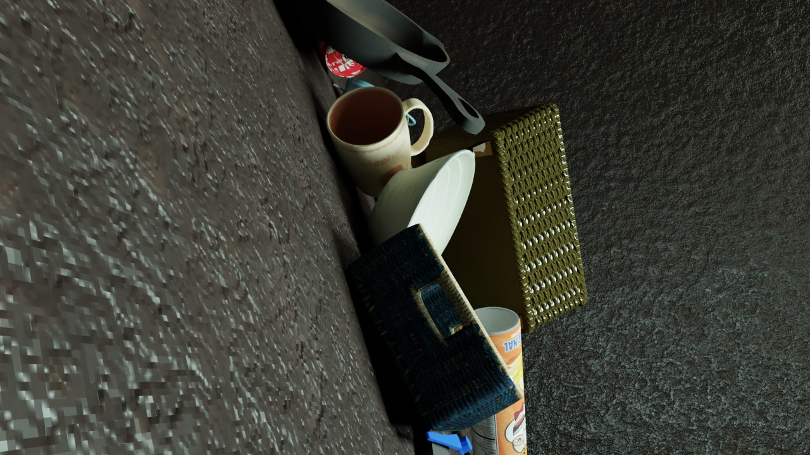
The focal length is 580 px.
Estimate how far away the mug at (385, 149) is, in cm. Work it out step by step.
Edge pixels: (348, 172), (424, 104)
Actual size ≈ 11.2 cm
Apparent size = √((424 − 348)² + (172 − 104)²) = 102 px
Depth = focal length × actual size / apparent size = 580 × 11.2 / 102 = 63.7 cm
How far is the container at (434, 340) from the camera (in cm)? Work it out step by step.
Edge pixels: (378, 245), (480, 421)
Actual size ≈ 17.7 cm
Apparent size = √((480 − 378)² + (421 − 245)²) = 203 px
Depth = focal length × actual size / apparent size = 580 × 17.7 / 203 = 50.6 cm
